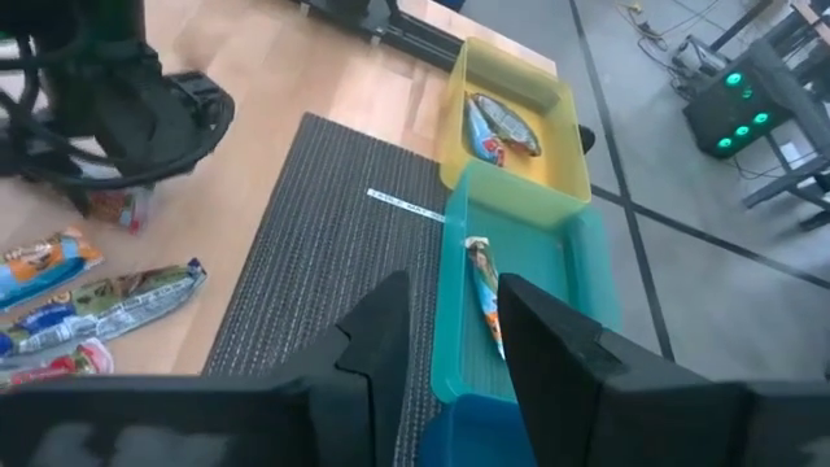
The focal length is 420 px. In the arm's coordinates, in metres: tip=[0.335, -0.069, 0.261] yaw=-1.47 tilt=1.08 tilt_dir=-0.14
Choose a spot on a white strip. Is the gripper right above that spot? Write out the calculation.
White strip: at (381, 196)
Where the gripper would land: (282, 466)
Gap right in the image ≈ 0.055 m
Gap up in the image ≈ 0.273 m
Image right, in the arm's axes = (cos(yaw), sin(yaw)) = (cos(-1.47), sin(-1.47)) = (0.101, -0.995)
Image up, in the arm's axes = (-sin(yaw), cos(yaw)) = (0.995, 0.101)
Move = gap right · image right + gap up · image up = 0.055 · (0.101, -0.995) + 0.273 · (0.995, 0.101) = (0.277, -0.027) m
Goal = tip + move = (0.335, -0.069) + (0.277, -0.027) = (0.612, -0.096) m
Distance to move = √(0.277² + (-0.027)²) = 0.278 m
Lined up (within 0.02 m)? 0.278 ≥ 0.02, so no
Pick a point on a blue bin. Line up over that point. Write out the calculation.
Blue bin: at (474, 435)
Where the gripper would land: (282, 466)
Gap right in the image ≈ 0.159 m
Gap up in the image ≈ 0.033 m
Image right, in the arm's axes = (cos(yaw), sin(yaw)) = (cos(-1.47), sin(-1.47)) = (0.101, -0.995)
Image up, in the arm's axes = (-sin(yaw), cos(yaw)) = (0.995, 0.101)
Move = gap right · image right + gap up · image up = 0.159 · (0.101, -0.995) + 0.033 · (0.995, 0.101) = (0.049, -0.155) m
Goal = tip + move = (0.335, -0.069) + (0.049, -0.155) = (0.384, -0.224) m
Distance to move = √(0.049² + (-0.155)²) = 0.163 m
Lined up already (within 0.02 m)? 0.163 ≥ 0.02, so no
